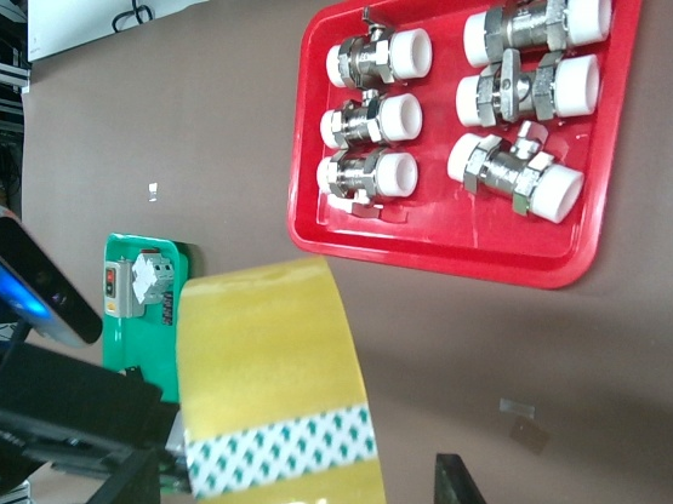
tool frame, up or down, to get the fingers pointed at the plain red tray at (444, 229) up
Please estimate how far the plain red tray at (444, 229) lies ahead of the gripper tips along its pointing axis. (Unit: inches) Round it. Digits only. 12
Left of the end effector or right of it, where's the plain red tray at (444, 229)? right
